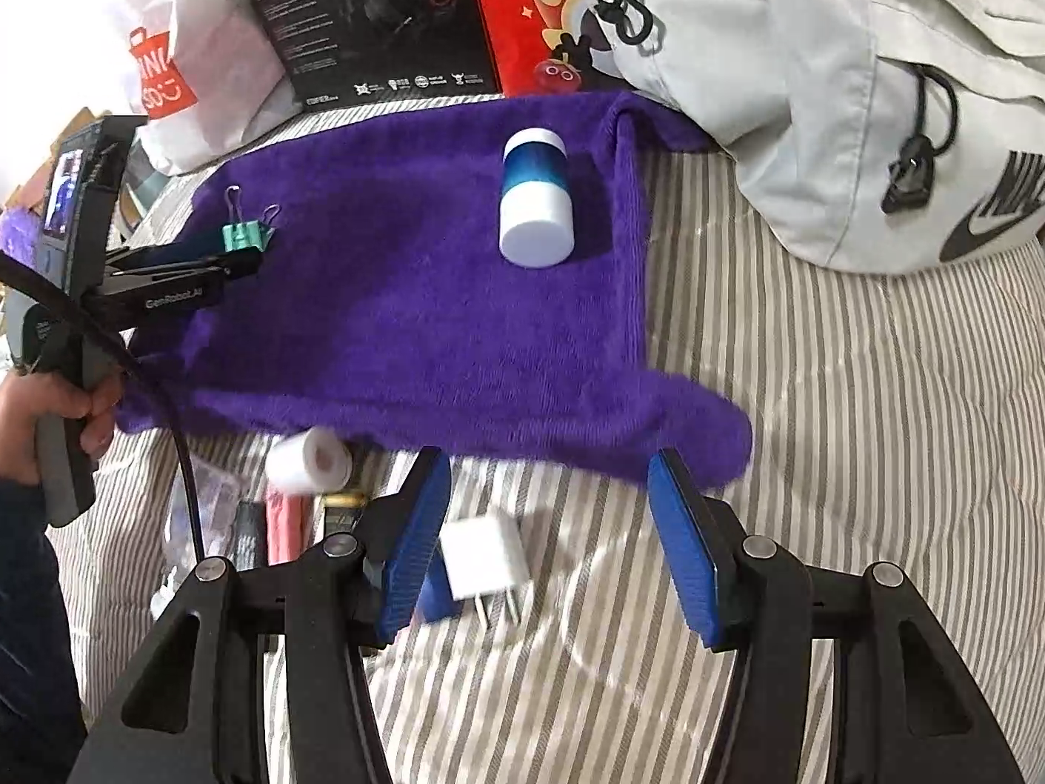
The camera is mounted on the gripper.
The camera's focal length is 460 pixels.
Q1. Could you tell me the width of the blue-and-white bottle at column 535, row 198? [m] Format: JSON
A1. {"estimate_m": 0.034}

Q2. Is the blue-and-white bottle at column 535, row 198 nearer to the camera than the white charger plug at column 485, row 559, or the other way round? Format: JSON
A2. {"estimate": "white charger plug"}

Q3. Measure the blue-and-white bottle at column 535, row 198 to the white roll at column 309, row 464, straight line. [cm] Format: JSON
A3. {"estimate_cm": 15.5}

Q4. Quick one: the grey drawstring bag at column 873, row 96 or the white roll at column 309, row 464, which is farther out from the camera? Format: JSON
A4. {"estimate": "white roll"}

